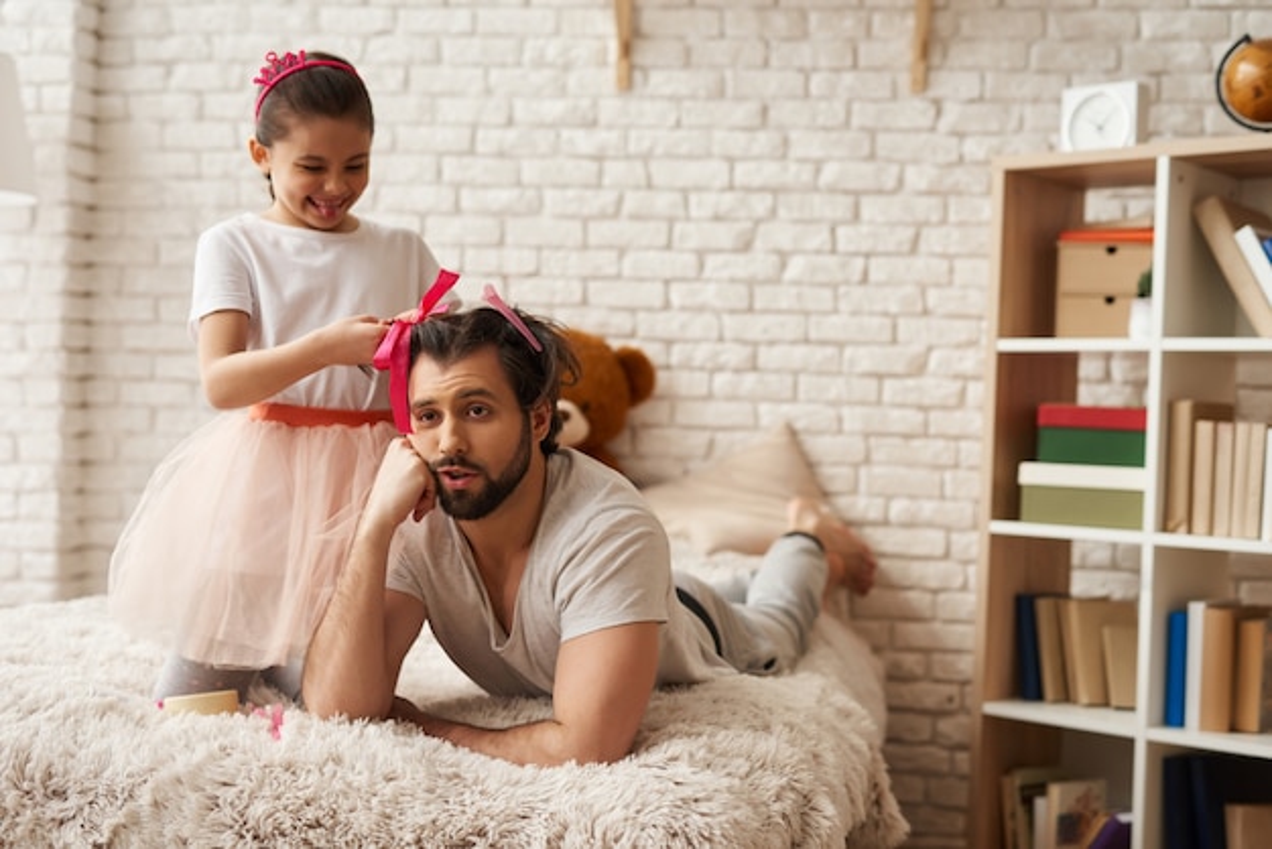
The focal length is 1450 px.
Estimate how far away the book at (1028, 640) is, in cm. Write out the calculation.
Edge pixels: (1023, 593), (1031, 700)
Actual span: about 22.2 cm
Span in the image = sqrt((1031 - 1023)^2 + (700 - 593)^2) = 107 px
Distance = focal length * actual span / span in the image = 1450 * 22.2 / 107 = 300.8 cm
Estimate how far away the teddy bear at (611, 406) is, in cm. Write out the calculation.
Edge pixels: (604, 338), (604, 463)
Actual span: about 29.8 cm
Span in the image = 463 - 338 = 125 px
Distance = focal length * actual span / span in the image = 1450 * 29.8 / 125 = 345.7 cm
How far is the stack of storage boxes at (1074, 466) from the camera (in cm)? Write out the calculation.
Edge pixels: (1020, 466), (1142, 466)
Actual span: about 24.3 cm
Span in the image = 1142 - 1020 = 122 px
Distance = focal length * actual span / span in the image = 1450 * 24.3 / 122 = 288.8 cm
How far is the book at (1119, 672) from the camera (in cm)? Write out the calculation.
Edge pixels: (1119, 624), (1119, 709)
Actual span: about 16.8 cm
Span in the image = 709 - 624 = 85 px
Distance = focal length * actual span / span in the image = 1450 * 16.8 / 85 = 286.6 cm
